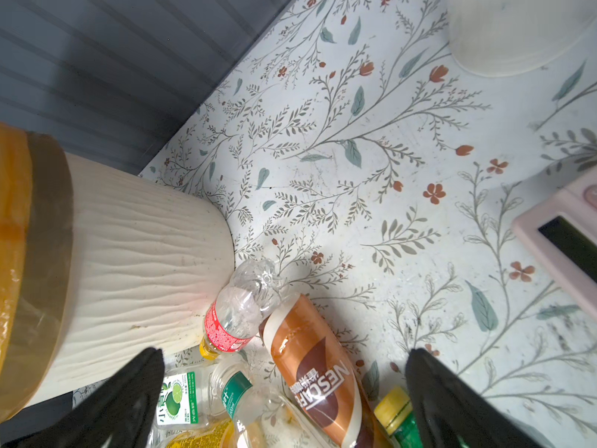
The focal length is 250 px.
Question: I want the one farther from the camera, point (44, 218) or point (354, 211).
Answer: Point (354, 211) sits farther back.

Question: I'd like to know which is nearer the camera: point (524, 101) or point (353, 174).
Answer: point (524, 101)

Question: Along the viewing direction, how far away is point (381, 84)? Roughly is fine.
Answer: Roughly 27 cm from the viewpoint.

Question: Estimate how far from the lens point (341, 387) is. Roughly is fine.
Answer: Depth: 20 cm.

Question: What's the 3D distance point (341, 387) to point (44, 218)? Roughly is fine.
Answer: They're about 26 cm apart.

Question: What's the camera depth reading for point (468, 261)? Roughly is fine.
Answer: The camera is 21 cm from point (468, 261).

